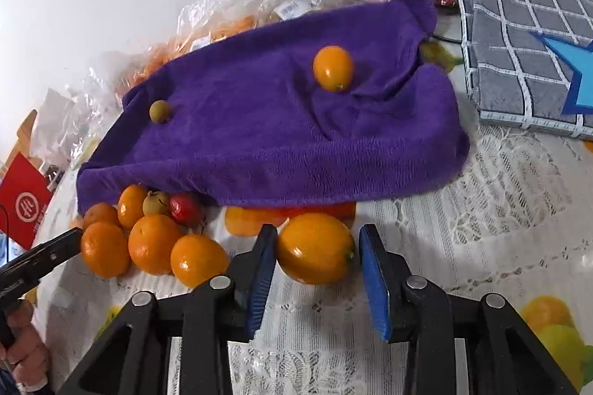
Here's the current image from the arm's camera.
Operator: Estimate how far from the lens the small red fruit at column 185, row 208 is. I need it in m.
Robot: 0.152 metres
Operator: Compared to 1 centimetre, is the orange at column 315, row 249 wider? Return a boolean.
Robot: True
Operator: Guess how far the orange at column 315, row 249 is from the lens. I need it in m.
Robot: 0.102 metres
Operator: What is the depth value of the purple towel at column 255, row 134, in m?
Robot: 0.200 metres
